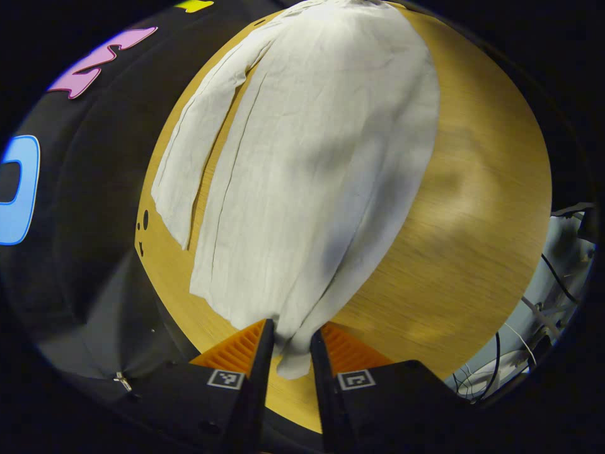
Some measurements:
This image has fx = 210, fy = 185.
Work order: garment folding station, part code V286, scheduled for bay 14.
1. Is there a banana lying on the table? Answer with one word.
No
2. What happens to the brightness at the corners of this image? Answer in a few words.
The corners fade to black.
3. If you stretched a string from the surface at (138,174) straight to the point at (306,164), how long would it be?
about 56.5 cm
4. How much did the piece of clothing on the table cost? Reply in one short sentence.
The photo doesn't show what it cost, so I can't tell.
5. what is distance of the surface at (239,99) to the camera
about 21.4 cm
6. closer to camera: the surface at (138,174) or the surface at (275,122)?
the surface at (275,122)
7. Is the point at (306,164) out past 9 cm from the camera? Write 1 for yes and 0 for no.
1
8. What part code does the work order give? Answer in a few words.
V286
